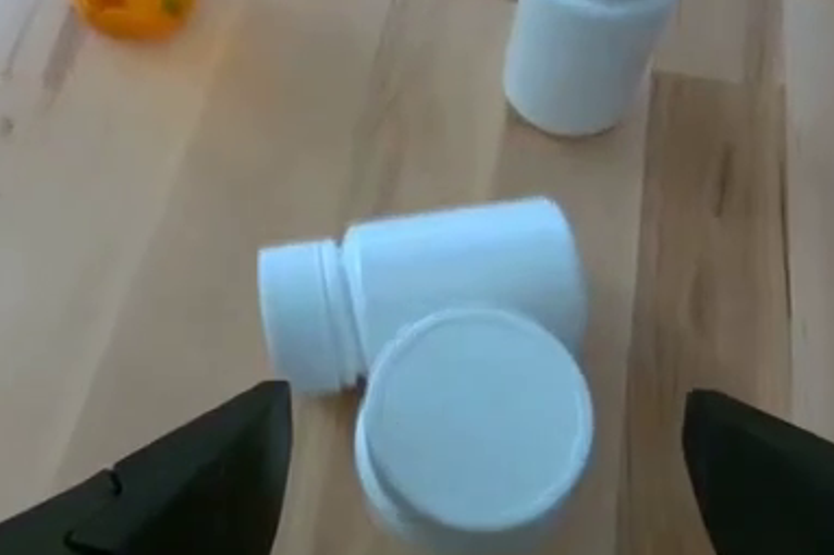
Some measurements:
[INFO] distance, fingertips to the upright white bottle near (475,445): 0.6 centimetres
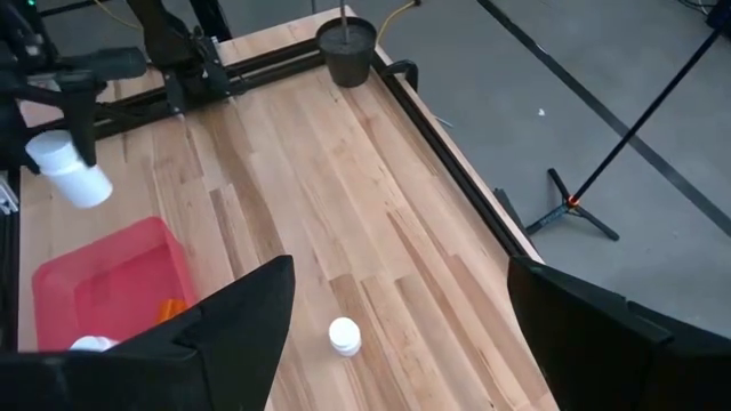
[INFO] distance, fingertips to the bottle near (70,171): 37.4 centimetres
